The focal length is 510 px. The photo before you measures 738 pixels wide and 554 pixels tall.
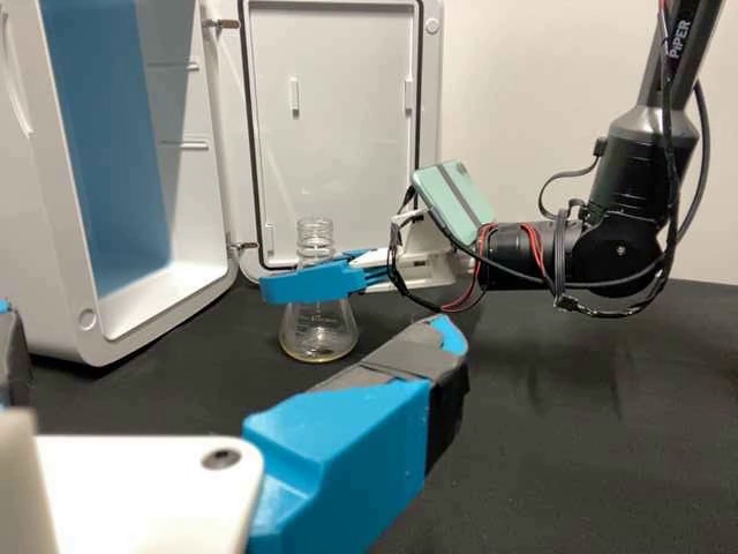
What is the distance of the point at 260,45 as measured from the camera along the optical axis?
592 mm

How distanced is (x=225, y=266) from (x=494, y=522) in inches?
17.98

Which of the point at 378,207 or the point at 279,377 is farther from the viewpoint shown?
the point at 378,207

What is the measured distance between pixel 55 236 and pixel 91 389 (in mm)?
136

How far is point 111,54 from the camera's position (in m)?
0.59

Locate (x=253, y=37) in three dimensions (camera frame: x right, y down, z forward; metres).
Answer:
(-0.128, -0.273, 0.589)

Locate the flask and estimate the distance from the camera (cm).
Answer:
(318, 335), 48.4 cm

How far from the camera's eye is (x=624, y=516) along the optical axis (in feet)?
1.05

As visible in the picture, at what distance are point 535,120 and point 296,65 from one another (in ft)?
1.09

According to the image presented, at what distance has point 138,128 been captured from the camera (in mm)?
619

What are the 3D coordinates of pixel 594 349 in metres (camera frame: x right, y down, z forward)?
(0.229, 0.070, 0.521)

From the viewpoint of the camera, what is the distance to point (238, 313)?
60.3 cm

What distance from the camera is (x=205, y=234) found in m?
0.65

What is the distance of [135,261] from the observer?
647 mm

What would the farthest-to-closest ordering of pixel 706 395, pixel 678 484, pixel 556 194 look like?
pixel 556 194 → pixel 706 395 → pixel 678 484

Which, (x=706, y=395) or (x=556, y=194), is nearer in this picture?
(x=706, y=395)

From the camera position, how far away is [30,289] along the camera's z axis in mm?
436

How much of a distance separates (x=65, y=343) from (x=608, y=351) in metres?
0.50
